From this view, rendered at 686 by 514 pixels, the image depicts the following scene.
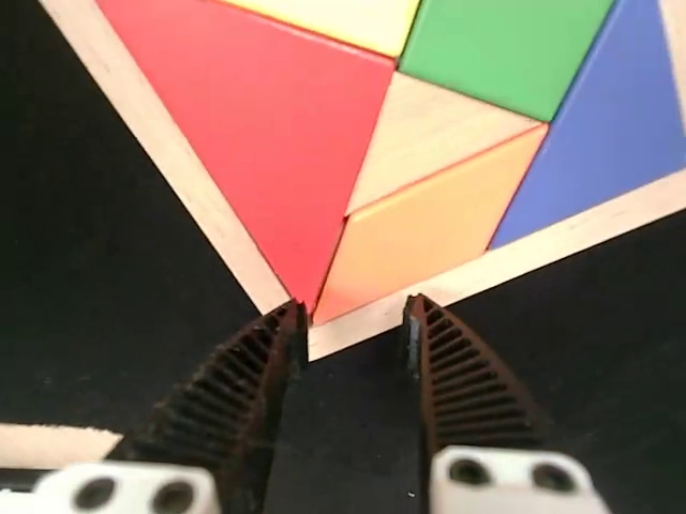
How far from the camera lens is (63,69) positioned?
11.5 centimetres

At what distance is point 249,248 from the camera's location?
13.7 centimetres

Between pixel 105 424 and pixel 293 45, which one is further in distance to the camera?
pixel 105 424

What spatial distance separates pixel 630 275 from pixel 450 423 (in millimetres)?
85

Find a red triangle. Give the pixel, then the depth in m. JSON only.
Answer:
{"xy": [257, 117], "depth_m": 0.119}

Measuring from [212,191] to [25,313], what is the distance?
0.07 metres

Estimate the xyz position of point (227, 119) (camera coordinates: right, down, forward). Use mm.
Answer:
(-27, -32, 120)

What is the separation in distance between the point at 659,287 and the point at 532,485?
0.318 feet

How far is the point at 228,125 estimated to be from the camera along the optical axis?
0.395 ft

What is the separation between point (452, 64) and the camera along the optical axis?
4.48 inches

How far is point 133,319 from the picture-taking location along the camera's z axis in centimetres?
14.9

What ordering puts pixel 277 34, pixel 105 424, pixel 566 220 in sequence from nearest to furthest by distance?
pixel 277 34 < pixel 566 220 < pixel 105 424

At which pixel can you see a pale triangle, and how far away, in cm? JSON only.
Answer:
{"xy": [430, 129], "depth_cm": 12.1}

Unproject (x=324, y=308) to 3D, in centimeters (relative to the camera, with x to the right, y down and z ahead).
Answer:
(-0.4, 1.8, 14.6)

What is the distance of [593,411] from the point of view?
0.16 meters

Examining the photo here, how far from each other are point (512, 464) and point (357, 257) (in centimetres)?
7.2

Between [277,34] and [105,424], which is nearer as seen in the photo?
[277,34]

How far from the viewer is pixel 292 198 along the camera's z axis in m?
0.13

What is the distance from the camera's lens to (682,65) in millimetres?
114
